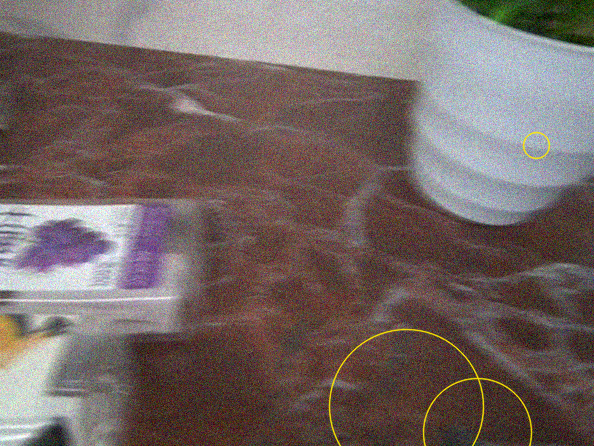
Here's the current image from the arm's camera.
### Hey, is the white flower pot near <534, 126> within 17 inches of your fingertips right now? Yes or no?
yes

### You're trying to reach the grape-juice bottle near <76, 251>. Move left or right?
left

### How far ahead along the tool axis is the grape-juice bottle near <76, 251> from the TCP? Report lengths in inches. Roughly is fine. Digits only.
4

